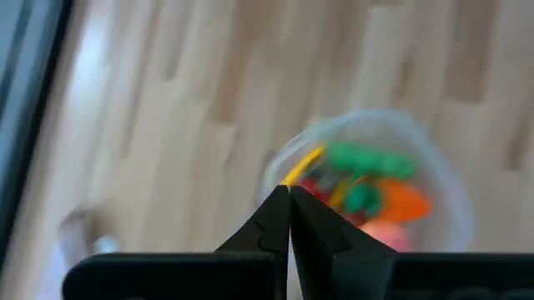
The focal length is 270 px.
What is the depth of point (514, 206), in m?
0.269
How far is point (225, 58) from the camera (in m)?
0.332
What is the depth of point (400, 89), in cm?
29.4
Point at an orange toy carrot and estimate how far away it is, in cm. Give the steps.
Location: (406, 204)
Endpoints: (403, 182), (404, 222)
Span in the image = √((404 − 403)² + (222 − 182)²) = 40 px
True span ≈ 4.0 cm
Depth = focal length × true span / span in the image = 270 × 4.0 / 40 = 27.0 cm
